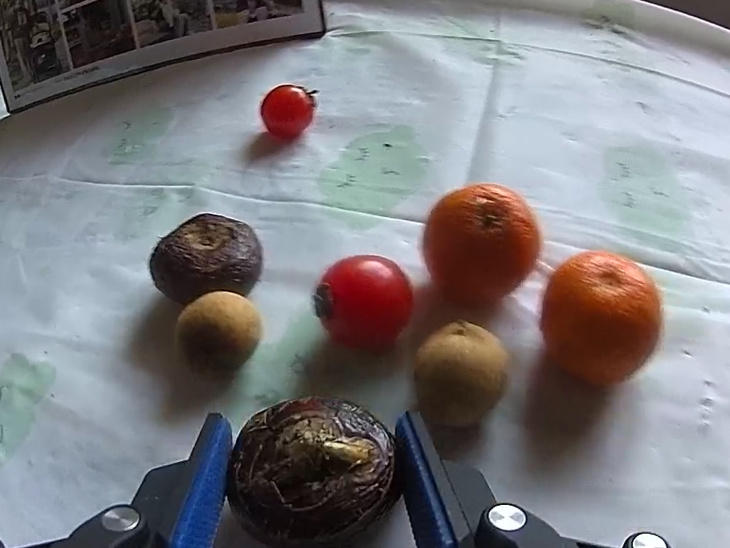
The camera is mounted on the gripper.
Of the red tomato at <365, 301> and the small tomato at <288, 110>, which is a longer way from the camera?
small tomato
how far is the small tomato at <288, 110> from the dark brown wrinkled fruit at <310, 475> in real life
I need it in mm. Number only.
183
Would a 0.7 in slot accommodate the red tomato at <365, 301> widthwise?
no
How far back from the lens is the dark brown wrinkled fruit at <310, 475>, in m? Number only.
0.097
